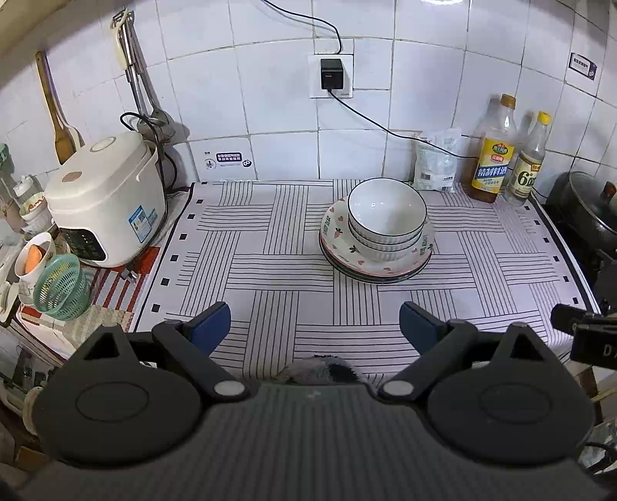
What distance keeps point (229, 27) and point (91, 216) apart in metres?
0.421

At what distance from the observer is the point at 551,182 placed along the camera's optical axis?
615 millimetres

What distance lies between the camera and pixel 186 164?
643 mm

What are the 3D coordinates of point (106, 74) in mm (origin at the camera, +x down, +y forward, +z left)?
(-374, 449, 463)

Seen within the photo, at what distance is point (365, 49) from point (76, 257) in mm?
681

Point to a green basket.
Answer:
[60,287]

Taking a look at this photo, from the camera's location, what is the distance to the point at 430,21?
38.6 cm

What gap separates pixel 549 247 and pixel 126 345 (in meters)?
0.728

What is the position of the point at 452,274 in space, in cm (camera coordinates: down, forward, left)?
(6.1, 46.5, -24.8)

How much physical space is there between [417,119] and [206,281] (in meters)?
0.530

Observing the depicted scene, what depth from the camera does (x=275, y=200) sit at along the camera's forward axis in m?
0.621

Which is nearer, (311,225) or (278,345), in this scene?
(278,345)

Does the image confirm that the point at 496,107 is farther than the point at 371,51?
Yes

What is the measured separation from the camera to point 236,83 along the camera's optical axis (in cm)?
50.4

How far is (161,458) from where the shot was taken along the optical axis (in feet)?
0.119

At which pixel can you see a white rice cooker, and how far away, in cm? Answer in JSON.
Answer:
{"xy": [104, 200], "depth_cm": 39.8}

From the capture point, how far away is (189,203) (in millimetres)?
631

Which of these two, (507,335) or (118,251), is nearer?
(507,335)

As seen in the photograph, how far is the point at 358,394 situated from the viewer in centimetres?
5.9
